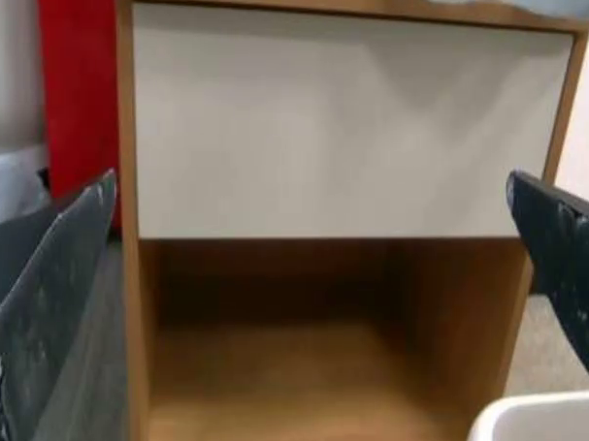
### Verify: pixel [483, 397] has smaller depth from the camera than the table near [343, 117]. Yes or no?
No

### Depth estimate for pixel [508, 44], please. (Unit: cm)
39.1 cm

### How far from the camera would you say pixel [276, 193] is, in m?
0.402 m

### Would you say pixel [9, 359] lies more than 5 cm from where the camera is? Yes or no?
Yes

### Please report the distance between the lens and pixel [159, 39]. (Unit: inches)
13.3 in

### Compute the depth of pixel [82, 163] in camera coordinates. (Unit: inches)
33.3 in

